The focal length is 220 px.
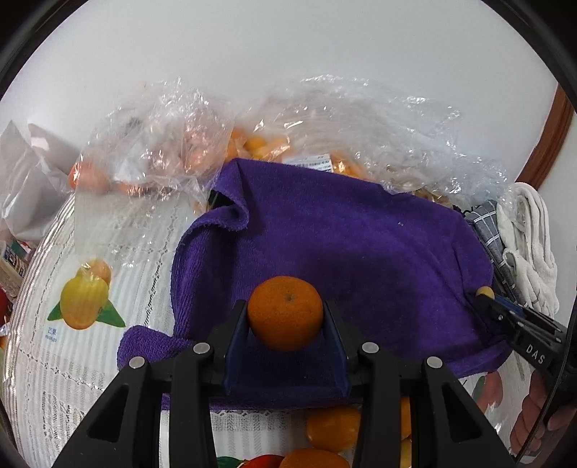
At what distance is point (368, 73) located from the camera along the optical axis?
0.712 ft

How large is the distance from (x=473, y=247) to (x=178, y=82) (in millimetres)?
415

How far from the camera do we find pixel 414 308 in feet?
0.56

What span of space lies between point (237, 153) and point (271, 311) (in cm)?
17.9

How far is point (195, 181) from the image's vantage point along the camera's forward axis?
0.18m

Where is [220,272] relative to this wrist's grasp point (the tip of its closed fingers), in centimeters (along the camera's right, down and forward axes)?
(-4.5, -1.9, 1.6)

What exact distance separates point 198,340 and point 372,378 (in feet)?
0.28

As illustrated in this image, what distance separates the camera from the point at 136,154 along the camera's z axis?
0.17 meters

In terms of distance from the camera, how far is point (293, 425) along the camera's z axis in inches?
4.13

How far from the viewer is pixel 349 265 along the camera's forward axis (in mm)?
188

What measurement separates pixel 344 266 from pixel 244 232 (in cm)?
9.1

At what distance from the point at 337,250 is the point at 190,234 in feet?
0.41

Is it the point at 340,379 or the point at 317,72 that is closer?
the point at 340,379

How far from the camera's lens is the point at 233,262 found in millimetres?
165

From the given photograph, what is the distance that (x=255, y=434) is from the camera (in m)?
0.10

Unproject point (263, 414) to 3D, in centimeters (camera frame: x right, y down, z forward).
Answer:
(-1.4, 10.0, 10.7)

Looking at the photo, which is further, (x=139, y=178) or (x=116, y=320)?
(x=139, y=178)

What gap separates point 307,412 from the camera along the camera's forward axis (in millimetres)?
112

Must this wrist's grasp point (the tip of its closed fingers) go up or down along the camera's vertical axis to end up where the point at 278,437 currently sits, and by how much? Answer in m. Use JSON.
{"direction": "down", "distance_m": 0.079}

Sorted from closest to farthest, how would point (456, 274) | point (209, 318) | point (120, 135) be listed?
point (209, 318)
point (120, 135)
point (456, 274)

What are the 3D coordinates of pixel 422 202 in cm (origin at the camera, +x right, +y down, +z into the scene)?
(17.4, -6.1, 24.1)

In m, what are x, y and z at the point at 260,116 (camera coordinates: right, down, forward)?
(-0.030, -0.158, 0.230)

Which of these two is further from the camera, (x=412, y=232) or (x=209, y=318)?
(x=412, y=232)

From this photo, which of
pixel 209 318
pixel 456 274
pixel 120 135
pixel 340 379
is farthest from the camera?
pixel 456 274

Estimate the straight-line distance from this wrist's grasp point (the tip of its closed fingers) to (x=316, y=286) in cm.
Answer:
4.6

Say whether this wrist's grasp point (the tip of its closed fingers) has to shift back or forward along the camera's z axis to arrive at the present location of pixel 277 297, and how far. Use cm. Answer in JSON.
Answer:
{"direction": "back", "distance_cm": 2.7}

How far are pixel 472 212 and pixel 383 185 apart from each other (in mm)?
223
